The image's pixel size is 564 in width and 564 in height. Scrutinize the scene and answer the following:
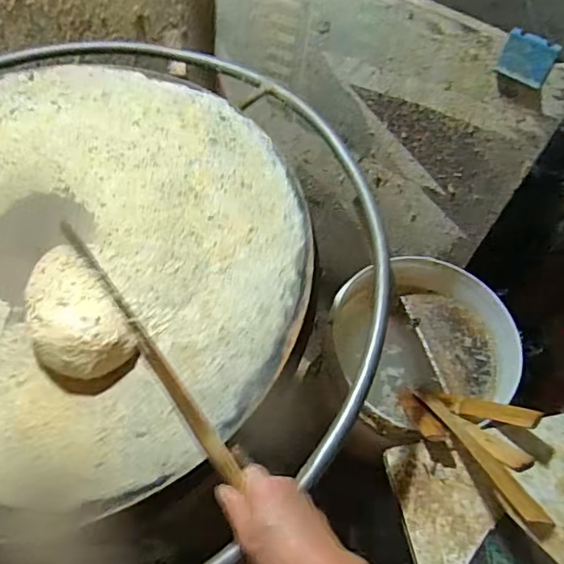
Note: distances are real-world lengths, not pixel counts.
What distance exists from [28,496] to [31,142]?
460 mm

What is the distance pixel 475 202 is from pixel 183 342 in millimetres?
582

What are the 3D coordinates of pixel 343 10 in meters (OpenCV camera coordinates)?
(0.093, -0.418, 0.835)

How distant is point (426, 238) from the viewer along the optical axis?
3.343ft

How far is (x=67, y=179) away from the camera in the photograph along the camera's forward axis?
2.239 feet

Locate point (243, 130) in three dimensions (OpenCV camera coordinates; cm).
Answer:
(-5.4, -20.9, 74.1)

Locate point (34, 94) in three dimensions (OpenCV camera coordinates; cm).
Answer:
(-35.8, -27.1, 76.3)

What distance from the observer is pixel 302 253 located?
2.112 ft

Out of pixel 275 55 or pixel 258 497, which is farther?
pixel 275 55

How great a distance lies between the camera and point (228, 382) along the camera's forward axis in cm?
56.0

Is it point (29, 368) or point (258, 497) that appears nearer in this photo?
point (258, 497)

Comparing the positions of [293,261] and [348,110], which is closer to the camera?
[293,261]

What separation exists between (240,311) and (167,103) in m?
0.349

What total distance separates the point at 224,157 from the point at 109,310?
275mm

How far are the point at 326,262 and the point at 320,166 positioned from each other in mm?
205

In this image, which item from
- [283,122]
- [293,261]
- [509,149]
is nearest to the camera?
[293,261]

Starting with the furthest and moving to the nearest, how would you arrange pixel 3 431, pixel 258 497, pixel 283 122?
pixel 283 122, pixel 3 431, pixel 258 497

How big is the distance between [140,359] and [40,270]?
146 mm

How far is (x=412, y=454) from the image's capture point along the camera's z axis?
2.344ft

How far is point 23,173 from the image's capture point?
684 mm

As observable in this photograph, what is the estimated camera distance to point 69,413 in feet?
1.759

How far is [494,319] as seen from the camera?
2.882 ft

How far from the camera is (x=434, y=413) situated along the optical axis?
0.758 m
